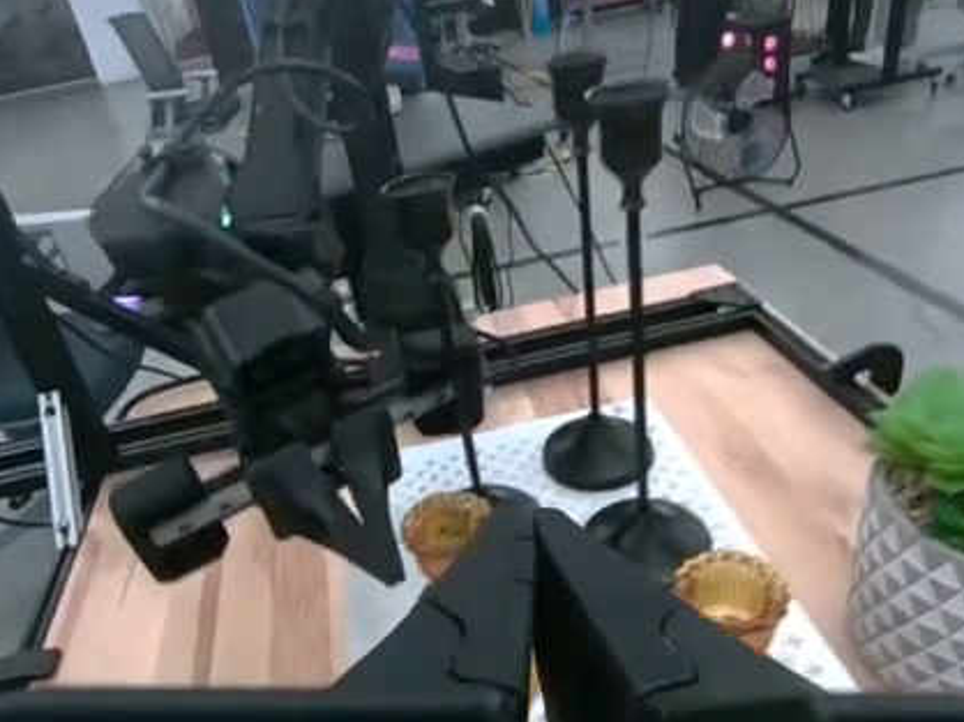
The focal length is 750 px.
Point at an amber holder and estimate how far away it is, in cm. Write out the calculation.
Location: (727, 582)
Edges: (685, 560), (780, 617)
Size in the image = sqrt((780 - 685)**2 + (617 - 560)**2) = 111 px
Real size ~ 3.7 cm
Depth = focal length * real size / size in the image = 750 * 3.7 / 111 = 25.0 cm
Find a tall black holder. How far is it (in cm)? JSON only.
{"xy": [639, 524], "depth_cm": 38.5}
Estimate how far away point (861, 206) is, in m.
3.328
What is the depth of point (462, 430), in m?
0.414
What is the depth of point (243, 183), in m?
0.432
